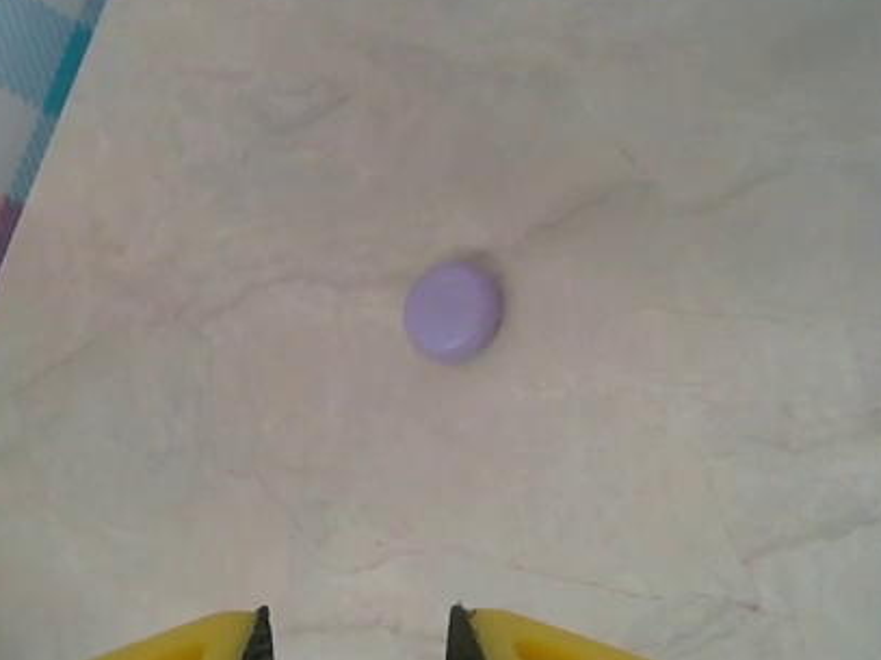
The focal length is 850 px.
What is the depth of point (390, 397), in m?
0.44
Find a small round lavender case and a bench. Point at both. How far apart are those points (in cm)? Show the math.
Small round lavender case: pixel (451, 312), depth ≈ 40.9 cm
Bench: pixel (702, 137), depth ≈ 37.6 cm
Gap across the image ≈ 13.3 cm
Depth gap = 40.9 − 37.6 = 3.3 cm
Total distance = √(gap across the image² + depth gap²) = √(13.3² + 3.3²) = 13.7 cm
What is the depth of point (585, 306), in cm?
38.8
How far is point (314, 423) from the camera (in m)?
0.47
